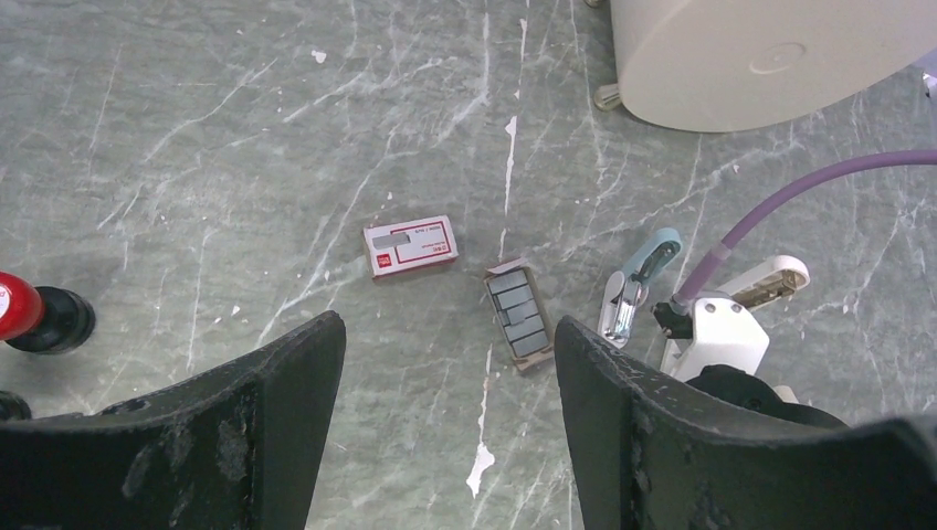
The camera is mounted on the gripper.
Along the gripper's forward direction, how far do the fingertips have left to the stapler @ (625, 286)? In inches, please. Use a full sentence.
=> The gripper's remaining advance to be level with the stapler @ (625, 286) is 6.6 in.
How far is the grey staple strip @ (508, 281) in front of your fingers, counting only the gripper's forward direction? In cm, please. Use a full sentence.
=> Depth-wise, along the approach, the grey staple strip @ (508, 281) lies in front of the fingers by 16.3 cm.
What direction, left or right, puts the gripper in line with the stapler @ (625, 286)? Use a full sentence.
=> In the photo, the stapler @ (625, 286) is found to the right of the gripper.
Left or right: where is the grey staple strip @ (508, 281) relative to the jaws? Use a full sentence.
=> With respect to the fingers, the grey staple strip @ (508, 281) is located on the right.
